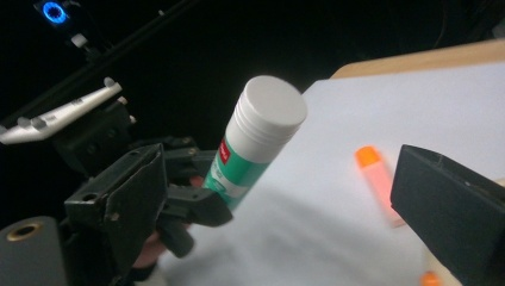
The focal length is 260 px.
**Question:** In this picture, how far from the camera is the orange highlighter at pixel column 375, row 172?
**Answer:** Approximately 0.294 m.

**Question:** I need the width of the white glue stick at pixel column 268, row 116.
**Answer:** Probably around 0.023 m.

